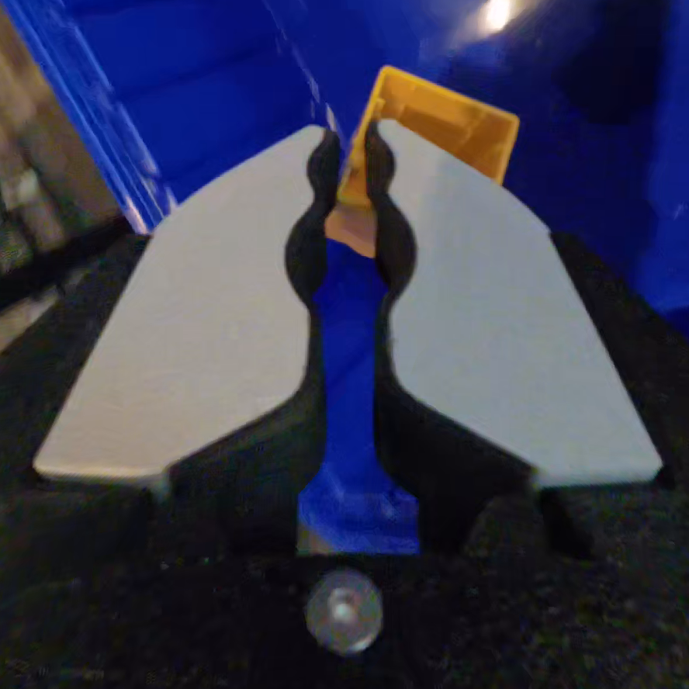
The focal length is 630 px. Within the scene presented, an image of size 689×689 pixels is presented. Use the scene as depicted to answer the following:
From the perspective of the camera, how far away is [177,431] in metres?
0.071

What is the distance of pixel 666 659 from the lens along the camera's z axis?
0.053 metres

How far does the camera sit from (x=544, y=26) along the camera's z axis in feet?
0.629

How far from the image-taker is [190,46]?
0.227 metres

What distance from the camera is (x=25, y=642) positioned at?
5.4 cm

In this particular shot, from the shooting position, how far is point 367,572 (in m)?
0.058
